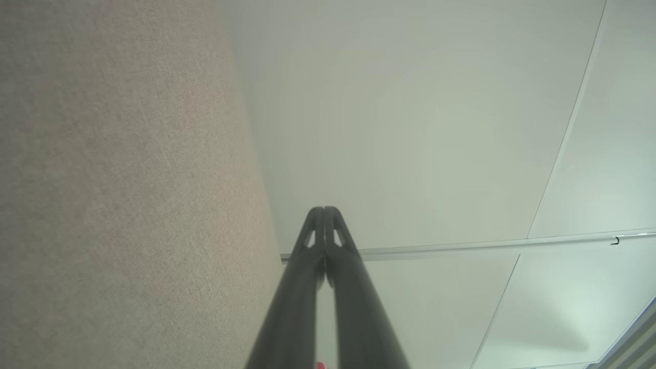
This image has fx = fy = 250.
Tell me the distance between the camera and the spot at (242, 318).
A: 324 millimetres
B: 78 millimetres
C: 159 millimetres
A
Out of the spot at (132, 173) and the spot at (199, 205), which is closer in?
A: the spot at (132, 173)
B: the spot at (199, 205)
A
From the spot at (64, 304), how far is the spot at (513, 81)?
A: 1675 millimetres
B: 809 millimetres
B
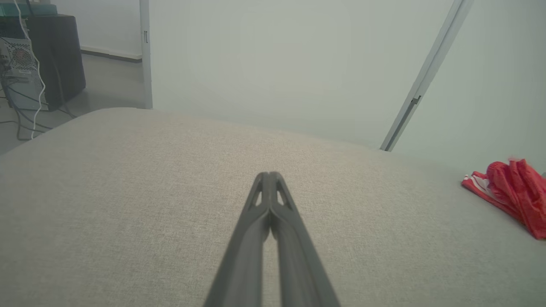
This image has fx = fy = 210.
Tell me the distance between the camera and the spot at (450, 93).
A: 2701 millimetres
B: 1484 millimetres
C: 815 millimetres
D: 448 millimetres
C
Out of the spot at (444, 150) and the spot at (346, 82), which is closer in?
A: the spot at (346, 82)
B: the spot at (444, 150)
A
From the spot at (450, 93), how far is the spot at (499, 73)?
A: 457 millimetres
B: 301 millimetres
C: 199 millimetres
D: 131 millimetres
C
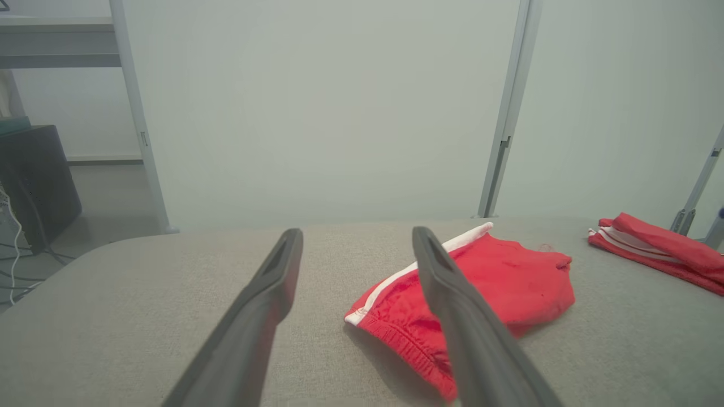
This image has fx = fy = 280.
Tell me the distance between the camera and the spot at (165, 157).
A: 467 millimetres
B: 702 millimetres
B
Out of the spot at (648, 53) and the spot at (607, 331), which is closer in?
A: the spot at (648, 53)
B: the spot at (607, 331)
B
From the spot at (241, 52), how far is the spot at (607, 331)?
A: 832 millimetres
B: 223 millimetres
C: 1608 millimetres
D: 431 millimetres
A
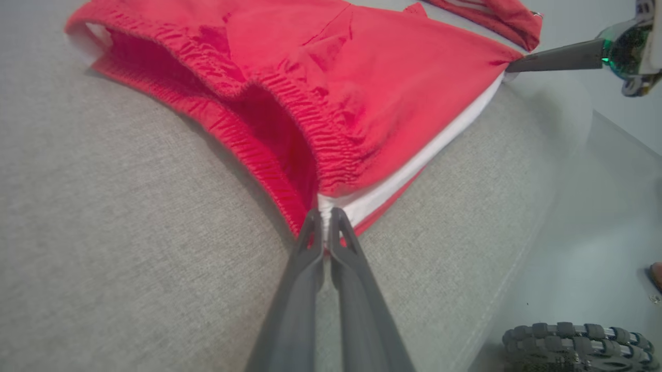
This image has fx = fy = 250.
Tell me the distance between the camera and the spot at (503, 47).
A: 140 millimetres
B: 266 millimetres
B
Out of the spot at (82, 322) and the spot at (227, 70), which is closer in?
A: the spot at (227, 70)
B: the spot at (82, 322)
B
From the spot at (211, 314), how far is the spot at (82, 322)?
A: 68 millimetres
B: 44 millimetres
B
